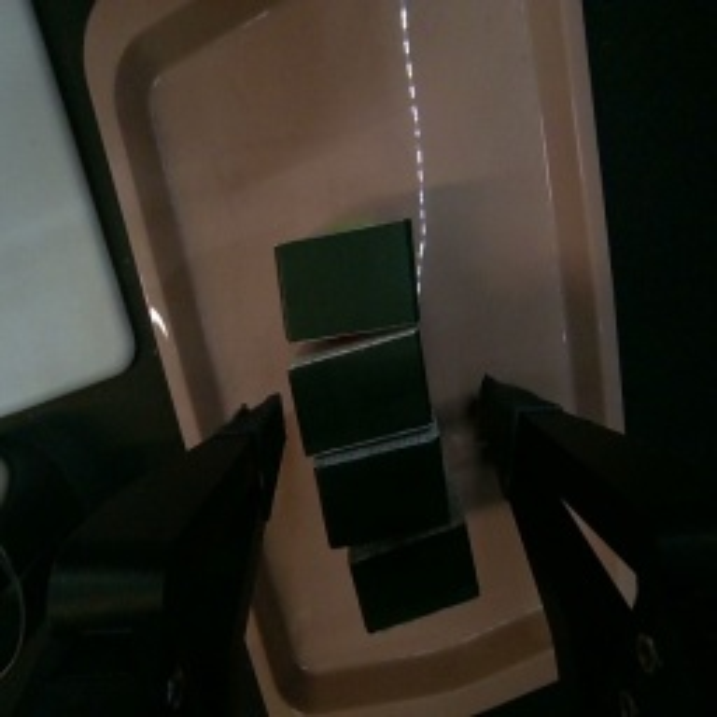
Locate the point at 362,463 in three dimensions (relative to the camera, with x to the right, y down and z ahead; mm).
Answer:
(0, 23, 129)

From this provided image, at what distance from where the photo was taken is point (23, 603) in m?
0.144

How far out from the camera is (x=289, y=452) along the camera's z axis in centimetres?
17.1

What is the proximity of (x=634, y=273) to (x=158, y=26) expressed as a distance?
180mm

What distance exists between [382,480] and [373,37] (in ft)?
0.360

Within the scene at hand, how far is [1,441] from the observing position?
0.167 meters

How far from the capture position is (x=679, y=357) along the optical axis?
169 mm

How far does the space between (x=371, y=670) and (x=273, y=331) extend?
115 millimetres

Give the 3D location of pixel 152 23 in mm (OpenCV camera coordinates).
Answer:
(-68, -82, 142)

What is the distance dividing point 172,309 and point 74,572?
0.096 meters

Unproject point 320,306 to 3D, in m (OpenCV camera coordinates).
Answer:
(-0.011, -0.011, 0.124)

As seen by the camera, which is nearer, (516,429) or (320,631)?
(516,429)

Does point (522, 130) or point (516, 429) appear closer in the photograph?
point (516, 429)

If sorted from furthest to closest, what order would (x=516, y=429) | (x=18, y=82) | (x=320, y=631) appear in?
(x=320, y=631) → (x=18, y=82) → (x=516, y=429)

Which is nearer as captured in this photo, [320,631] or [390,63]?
[390,63]

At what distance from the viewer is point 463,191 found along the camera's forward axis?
15.6 centimetres

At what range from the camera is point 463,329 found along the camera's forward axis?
0.164m

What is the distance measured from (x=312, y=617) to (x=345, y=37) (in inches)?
6.58

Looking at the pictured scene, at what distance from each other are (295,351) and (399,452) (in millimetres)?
56

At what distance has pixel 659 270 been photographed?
0.163 m

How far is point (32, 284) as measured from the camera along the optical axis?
6.17 inches

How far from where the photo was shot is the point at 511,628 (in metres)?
0.181

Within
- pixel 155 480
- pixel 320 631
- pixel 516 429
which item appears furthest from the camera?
pixel 320 631
